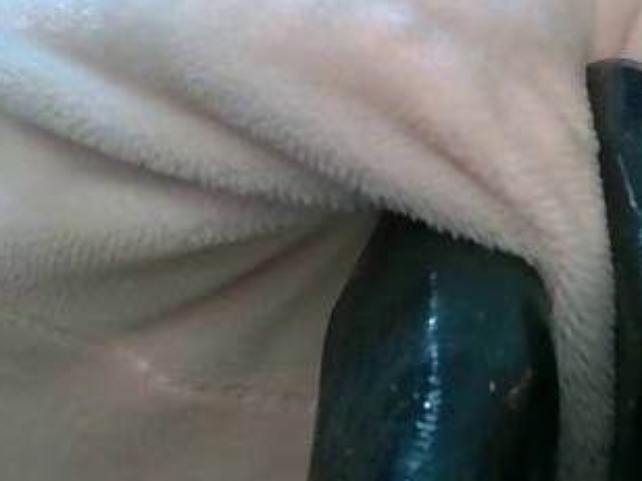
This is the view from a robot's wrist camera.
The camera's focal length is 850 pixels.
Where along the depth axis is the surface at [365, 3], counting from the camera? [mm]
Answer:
69 mm, roughly.
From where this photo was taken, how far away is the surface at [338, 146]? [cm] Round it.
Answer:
The camera is 7 cm from the surface at [338, 146].
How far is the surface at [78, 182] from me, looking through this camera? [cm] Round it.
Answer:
I'd estimate 8 cm.
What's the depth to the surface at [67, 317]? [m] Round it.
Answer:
0.09 m, roughly.
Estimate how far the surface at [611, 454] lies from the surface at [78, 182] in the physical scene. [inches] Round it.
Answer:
Roughly 2 in in a straight line.
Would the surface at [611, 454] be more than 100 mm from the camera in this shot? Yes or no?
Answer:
no
